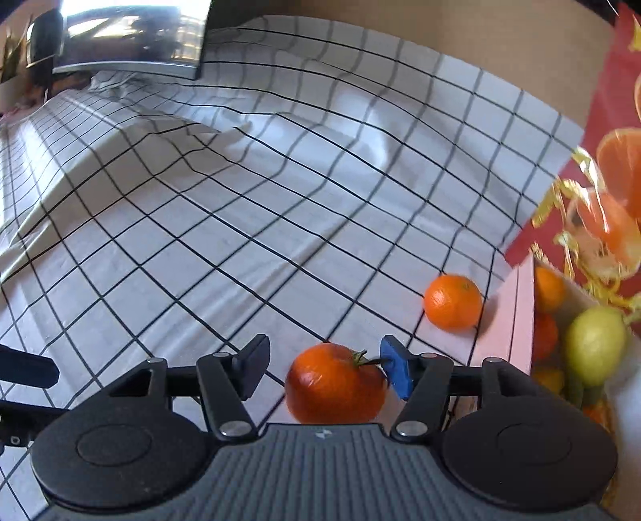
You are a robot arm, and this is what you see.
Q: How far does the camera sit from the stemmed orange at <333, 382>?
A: 11.3 cm
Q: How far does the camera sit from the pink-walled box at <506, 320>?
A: 16.6 cm
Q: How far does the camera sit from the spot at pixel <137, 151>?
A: 25.3 cm
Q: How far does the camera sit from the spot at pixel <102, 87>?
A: 39.2 cm
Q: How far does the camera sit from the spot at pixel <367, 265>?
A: 23.4 cm
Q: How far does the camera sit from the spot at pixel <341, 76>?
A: 27.5 cm
